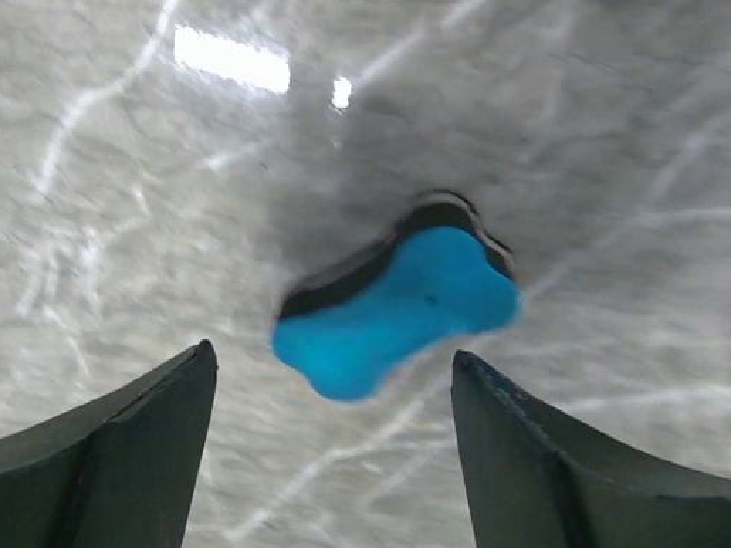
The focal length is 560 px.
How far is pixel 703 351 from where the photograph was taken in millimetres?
171

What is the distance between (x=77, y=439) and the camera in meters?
0.082

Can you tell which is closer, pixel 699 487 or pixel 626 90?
pixel 699 487

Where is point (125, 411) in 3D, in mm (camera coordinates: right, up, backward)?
(-43, -24, -97)

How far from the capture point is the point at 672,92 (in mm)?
129

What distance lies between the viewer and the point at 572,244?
0.510 feet

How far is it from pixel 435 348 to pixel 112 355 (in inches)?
4.84

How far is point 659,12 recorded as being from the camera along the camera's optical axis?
12.0cm

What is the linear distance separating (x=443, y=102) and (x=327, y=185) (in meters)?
0.038

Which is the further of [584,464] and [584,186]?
[584,186]

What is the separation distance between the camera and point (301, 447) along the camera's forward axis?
0.229m

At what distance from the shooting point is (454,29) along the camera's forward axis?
127mm

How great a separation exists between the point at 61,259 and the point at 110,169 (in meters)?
0.044

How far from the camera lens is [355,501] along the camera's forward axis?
0.814 feet

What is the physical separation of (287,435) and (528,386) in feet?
0.322

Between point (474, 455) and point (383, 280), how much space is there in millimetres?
51

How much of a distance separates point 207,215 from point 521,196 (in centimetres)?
9.0

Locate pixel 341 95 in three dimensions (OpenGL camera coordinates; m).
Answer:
(-0.006, 0.044, -0.139)

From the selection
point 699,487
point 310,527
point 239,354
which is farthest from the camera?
point 310,527

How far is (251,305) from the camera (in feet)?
0.605

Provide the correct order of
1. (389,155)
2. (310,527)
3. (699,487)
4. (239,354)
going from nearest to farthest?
1. (699,487)
2. (389,155)
3. (239,354)
4. (310,527)

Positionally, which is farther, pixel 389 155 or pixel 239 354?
pixel 239 354

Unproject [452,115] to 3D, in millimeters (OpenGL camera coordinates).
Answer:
(21, 39, -139)
